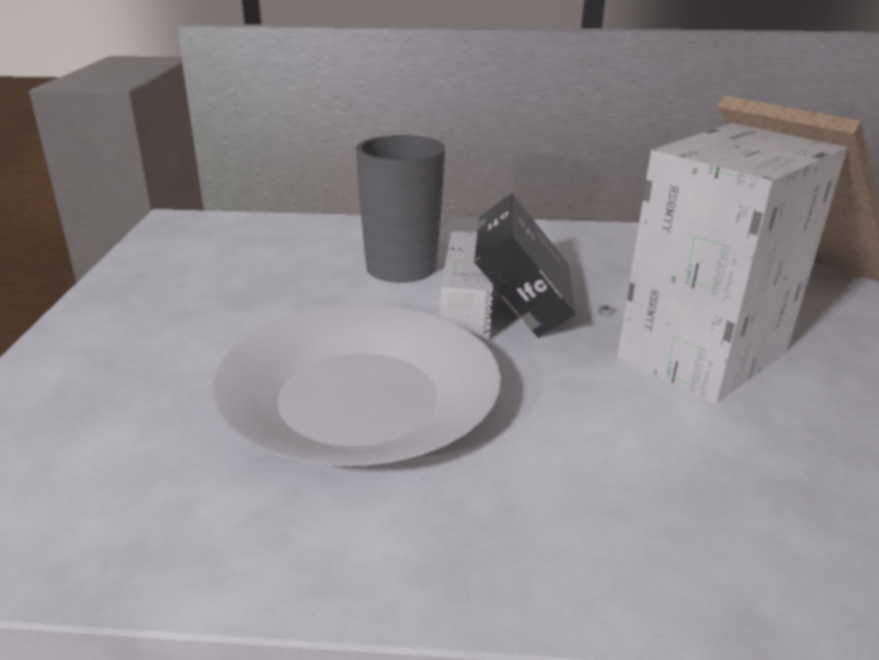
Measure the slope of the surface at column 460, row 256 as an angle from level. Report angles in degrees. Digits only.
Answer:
0
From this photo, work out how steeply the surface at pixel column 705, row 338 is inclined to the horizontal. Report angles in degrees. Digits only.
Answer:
90
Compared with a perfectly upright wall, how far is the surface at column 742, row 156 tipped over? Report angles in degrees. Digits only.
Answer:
90
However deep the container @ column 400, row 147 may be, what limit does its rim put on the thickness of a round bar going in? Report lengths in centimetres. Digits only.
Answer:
6.5
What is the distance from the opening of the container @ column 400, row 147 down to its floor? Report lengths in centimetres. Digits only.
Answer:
10.1
